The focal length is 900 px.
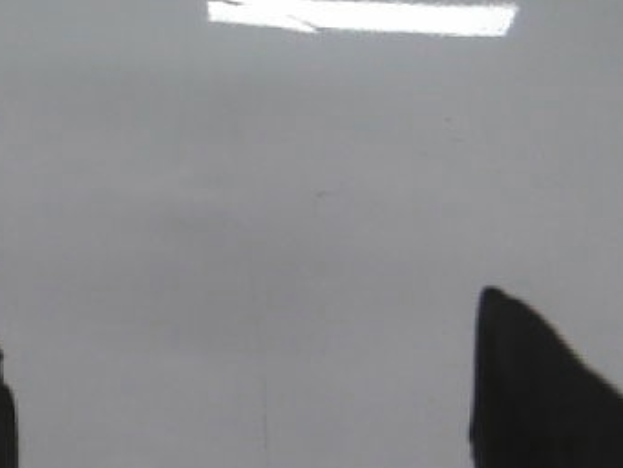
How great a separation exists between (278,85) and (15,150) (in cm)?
10.4

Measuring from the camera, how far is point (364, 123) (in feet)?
1.113

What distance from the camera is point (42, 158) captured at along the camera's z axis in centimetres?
33.7

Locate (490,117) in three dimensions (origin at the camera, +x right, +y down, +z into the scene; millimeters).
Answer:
(67, -44, 341)

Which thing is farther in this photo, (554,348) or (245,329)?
(245,329)

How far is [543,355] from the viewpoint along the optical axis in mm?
107

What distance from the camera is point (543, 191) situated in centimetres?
34.6

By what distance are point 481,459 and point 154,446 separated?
256 millimetres

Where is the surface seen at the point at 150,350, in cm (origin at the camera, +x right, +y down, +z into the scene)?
(-6.3, 4.5, 35.2)

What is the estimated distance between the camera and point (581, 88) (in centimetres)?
34.1

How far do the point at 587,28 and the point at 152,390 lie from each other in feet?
0.701

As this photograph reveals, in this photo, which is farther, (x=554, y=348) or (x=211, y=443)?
(x=211, y=443)

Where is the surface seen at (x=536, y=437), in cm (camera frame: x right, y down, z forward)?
(2.4, 2.2, 10.2)

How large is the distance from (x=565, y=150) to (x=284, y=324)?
124 millimetres

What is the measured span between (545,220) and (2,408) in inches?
10.62

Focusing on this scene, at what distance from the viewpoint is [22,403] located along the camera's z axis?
354mm

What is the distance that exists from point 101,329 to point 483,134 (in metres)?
0.164

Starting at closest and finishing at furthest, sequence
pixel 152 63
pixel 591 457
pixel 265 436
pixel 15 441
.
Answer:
pixel 591 457 < pixel 15 441 < pixel 152 63 < pixel 265 436

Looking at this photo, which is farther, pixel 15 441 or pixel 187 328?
pixel 187 328

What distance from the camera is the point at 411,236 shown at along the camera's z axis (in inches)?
13.65

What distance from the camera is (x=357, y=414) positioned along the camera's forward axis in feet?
1.170

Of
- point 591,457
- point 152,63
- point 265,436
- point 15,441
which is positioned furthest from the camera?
point 265,436

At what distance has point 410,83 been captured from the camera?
1.107 feet
